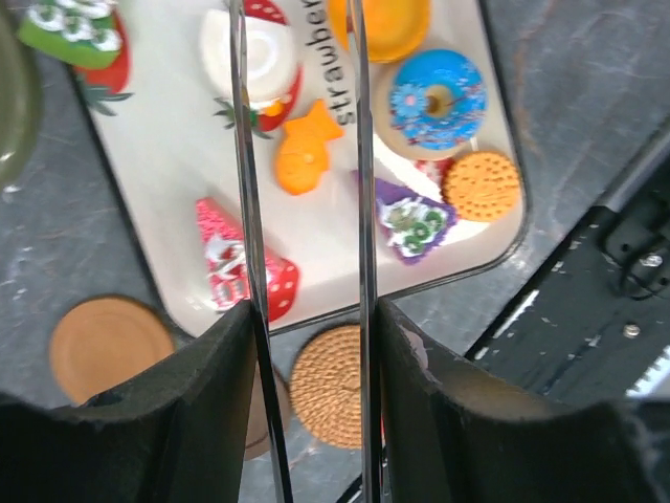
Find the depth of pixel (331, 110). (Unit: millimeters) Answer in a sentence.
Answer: Pixel (331, 110) sits about 304 mm away.
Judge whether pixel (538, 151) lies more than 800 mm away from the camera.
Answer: no
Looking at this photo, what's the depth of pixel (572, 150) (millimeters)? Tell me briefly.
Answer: Around 322 mm.
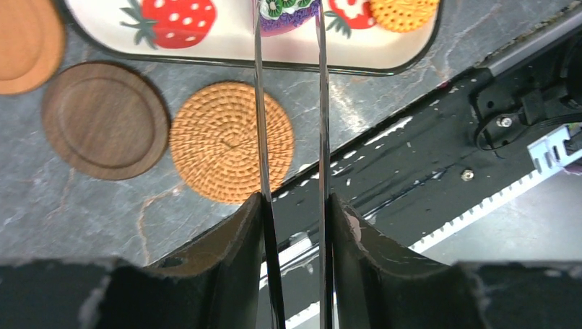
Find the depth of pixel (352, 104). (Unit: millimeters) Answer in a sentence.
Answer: Pixel (352, 104) sits about 255 mm away.
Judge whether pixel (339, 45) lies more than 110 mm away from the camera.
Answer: yes
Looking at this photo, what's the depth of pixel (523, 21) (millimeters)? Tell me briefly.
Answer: Around 249 mm.
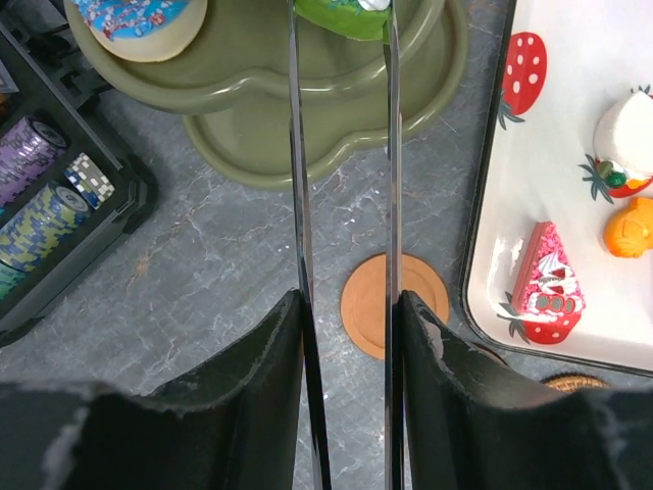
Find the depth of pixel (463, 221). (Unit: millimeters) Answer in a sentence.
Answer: Pixel (463, 221) sits about 357 mm away.
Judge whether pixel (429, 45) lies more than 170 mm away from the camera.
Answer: yes
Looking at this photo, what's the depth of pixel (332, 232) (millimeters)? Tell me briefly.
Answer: Around 377 mm.
